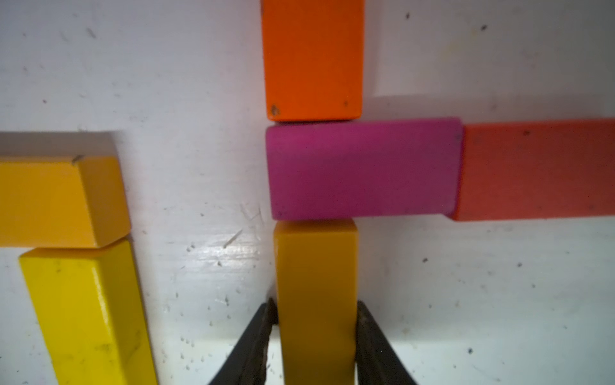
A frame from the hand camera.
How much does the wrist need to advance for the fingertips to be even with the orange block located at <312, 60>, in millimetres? 8 mm
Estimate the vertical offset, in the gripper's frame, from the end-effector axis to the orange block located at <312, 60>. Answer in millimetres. 91 mm up
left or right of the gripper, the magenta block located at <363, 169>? right
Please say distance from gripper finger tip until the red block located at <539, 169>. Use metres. 0.096 m
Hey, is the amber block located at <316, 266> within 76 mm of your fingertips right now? yes
